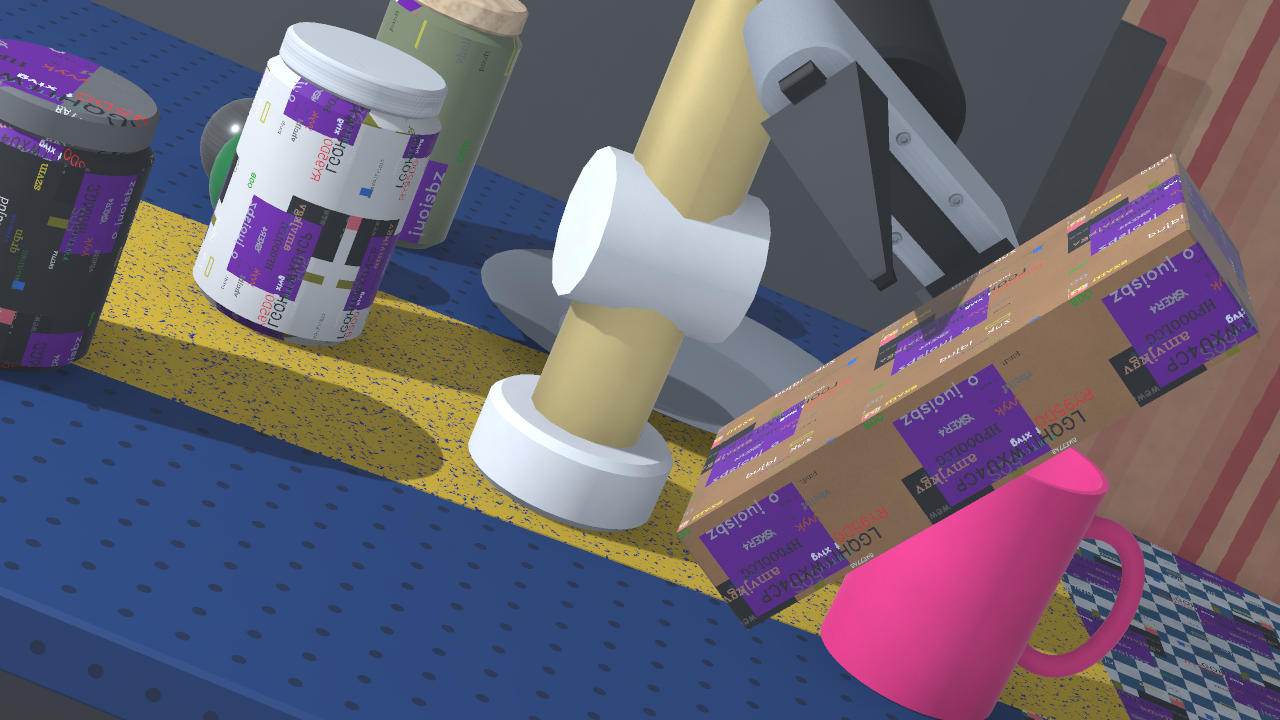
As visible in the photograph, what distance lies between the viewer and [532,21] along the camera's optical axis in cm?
147.1

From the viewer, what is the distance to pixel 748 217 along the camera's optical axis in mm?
928

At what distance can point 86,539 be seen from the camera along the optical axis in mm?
760

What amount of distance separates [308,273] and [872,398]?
428mm

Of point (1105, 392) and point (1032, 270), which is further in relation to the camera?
point (1032, 270)

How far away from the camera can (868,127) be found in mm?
667

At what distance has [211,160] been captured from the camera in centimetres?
114.7

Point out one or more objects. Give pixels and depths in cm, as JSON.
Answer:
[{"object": "box", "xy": [970, 392], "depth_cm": 60.4}, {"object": "mug", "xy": [980, 594], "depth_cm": 89.0}]

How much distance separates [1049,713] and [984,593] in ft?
0.346

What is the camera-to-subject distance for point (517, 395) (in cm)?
96.1

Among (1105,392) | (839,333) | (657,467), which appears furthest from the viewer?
(839,333)

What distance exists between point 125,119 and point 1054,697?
0.489 m

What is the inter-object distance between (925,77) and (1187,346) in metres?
0.185

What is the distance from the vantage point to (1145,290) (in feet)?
1.917

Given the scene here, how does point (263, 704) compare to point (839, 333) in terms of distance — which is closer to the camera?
point (263, 704)

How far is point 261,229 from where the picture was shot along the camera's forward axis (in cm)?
98.5

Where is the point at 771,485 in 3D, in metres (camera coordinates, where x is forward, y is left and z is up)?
(0.625, -0.038, -0.037)

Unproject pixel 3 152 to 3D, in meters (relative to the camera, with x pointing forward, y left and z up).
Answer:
(0.816, 0.244, 0.079)
